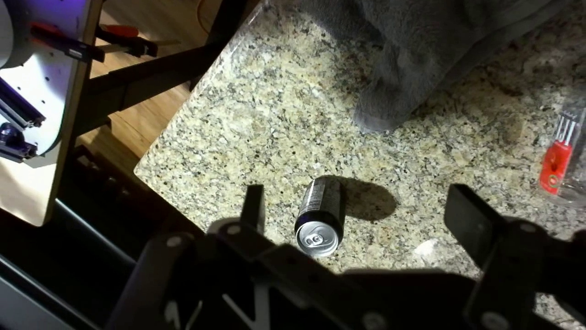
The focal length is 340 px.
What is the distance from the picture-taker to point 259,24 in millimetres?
447

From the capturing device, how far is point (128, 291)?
0.282ft

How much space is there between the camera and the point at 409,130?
47.0 centimetres

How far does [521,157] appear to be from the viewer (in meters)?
0.457

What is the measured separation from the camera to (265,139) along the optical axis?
20.34 inches

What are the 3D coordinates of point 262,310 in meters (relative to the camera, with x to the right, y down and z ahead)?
(-0.010, 0.042, 0.098)

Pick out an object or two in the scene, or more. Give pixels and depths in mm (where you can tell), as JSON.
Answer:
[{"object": "dark can", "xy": [320, 215], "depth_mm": 423}, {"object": "grey towel", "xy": [402, 59]}]

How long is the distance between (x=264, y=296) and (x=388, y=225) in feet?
1.563

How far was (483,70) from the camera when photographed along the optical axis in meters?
0.420

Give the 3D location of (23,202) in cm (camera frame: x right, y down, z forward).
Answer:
(-50.5, 6.8, 62.5)

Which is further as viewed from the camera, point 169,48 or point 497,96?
point 169,48

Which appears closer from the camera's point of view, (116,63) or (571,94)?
(571,94)

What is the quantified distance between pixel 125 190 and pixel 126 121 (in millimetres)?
364

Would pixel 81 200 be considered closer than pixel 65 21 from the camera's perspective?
No

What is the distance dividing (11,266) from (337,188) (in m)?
1.097

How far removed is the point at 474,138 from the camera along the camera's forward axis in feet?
1.503

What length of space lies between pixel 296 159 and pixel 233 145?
10.4cm

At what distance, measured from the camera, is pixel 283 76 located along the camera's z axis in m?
0.471
